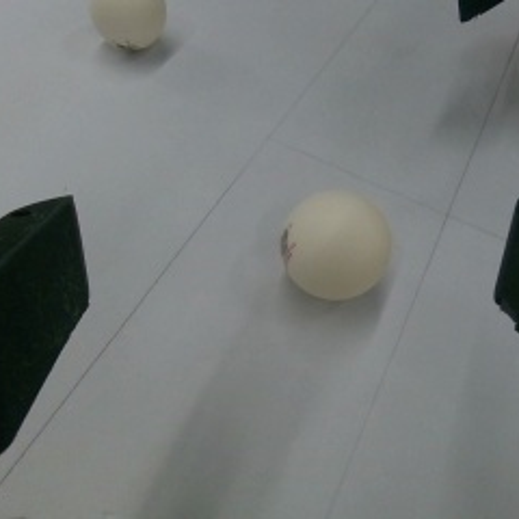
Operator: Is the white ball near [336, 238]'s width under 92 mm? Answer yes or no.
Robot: Yes.
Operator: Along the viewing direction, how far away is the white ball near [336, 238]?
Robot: 157 mm.
